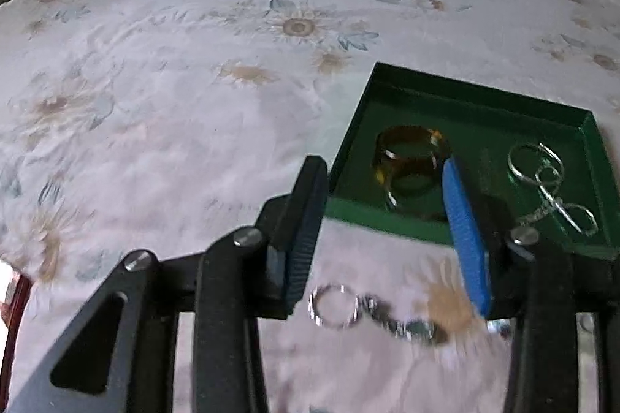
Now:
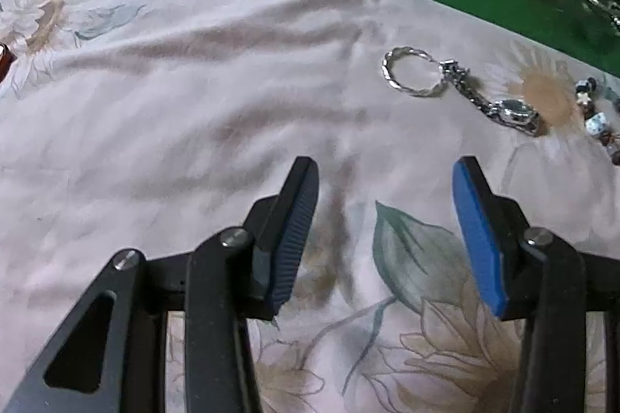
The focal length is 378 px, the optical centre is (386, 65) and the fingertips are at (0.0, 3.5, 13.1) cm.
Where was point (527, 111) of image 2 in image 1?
[429, 329]
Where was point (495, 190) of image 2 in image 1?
[394, 400]
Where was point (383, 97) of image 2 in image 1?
[310, 333]
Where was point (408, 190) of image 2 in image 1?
[332, 398]
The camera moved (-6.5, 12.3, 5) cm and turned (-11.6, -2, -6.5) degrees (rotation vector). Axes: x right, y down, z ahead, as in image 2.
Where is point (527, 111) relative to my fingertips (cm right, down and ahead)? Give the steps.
In image 1: (429, 329)
Lens distortion: too large to triangulate
Depth ≈ 21.9 cm
Right of the camera ≈ 8.6 cm
Down from the camera ≈ 2.8 cm
Offset = (right, down, depth) − fingertips = (8.6, 2.8, 21.9) − (0.0, 3.5, 13.1) = (8.6, -0.7, 8.8) cm
Between the fingers? no
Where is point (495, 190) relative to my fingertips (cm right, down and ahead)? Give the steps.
In image 1: (394, 400)
Lens distortion: too large to triangulate
Depth ≈ 17.8 cm
Right of the camera ≈ 5.5 cm
Down from the camera ≈ 6.3 cm
Offset = (right, down, depth) − fingertips = (5.5, 6.3, 17.8) − (0.0, 3.5, 13.1) = (5.5, 2.8, 4.7) cm
Between the fingers? no
